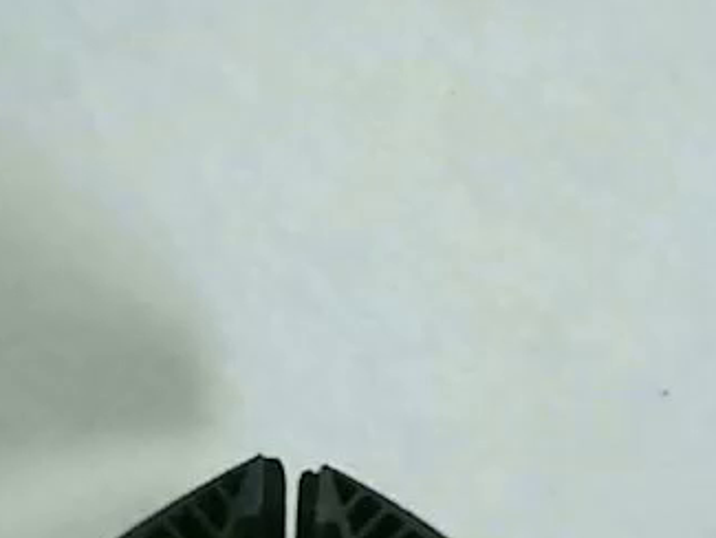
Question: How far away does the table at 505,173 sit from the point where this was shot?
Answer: 13.9 cm

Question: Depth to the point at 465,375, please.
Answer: 14.7 cm

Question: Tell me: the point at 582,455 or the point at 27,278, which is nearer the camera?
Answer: The point at 27,278

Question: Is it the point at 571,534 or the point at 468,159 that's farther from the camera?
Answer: The point at 571,534

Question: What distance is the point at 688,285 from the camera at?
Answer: 15.4 cm

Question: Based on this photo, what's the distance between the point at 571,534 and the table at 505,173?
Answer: 6.3 cm

